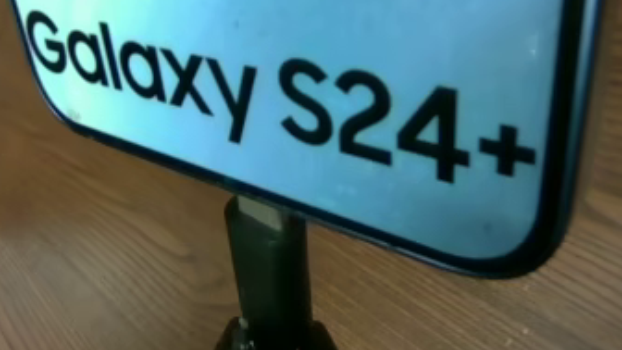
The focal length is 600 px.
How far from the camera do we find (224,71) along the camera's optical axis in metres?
0.060

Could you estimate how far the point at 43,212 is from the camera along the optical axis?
607 millimetres

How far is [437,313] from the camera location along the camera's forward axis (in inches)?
14.04

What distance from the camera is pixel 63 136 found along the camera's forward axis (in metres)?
0.612

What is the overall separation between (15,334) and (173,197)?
24.1 centimetres

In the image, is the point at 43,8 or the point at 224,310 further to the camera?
the point at 224,310

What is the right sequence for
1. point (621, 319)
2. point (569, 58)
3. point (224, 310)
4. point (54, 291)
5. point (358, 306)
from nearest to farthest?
point (569, 58) → point (621, 319) → point (358, 306) → point (224, 310) → point (54, 291)

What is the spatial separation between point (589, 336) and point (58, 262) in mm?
465

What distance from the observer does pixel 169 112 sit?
0.226 feet

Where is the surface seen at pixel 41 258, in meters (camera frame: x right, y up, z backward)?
(-0.267, -0.082, -0.593)

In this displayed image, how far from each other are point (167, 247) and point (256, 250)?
1.401 feet

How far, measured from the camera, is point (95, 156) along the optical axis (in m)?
0.574

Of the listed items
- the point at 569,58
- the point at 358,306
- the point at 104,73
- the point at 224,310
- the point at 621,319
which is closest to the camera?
the point at 569,58

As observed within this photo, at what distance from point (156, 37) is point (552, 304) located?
30.7cm

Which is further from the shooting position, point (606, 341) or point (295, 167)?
point (606, 341)

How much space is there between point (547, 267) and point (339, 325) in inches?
5.25

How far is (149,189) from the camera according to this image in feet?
1.706

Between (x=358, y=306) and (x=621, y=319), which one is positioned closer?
(x=621, y=319)

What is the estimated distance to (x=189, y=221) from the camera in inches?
19.08

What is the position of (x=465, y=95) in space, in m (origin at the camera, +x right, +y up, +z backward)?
(0.012, 0.006, -0.046)

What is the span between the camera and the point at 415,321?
363 millimetres

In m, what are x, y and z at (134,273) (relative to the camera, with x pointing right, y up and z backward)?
(-0.150, -0.082, -0.510)

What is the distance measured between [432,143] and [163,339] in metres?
0.464
